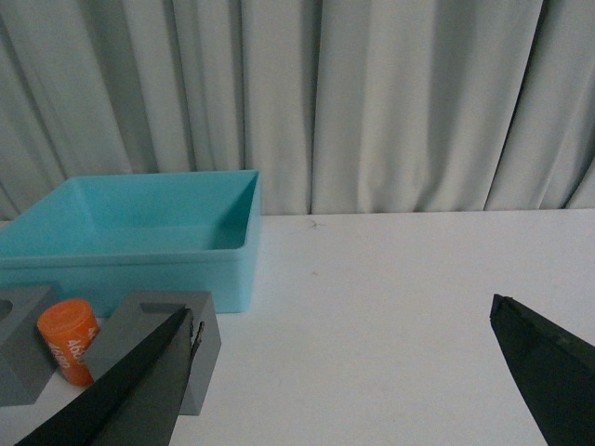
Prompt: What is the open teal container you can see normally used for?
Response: It is normally used for holding or storing things.

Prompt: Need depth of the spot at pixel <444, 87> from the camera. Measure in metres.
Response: Approx. 0.586 m.

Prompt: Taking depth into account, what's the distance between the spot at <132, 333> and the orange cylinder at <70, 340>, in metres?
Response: Approx. 0.069 m.

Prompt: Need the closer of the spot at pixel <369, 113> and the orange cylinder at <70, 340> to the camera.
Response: The orange cylinder at <70, 340>.

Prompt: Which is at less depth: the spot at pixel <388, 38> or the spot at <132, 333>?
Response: The spot at <132, 333>.

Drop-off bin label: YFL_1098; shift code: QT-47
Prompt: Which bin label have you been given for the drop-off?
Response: YFL_1098

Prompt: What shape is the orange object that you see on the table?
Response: It is shaped like a cylinder.

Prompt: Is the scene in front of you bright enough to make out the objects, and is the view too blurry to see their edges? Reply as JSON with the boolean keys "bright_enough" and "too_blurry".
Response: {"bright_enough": true, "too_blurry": false}

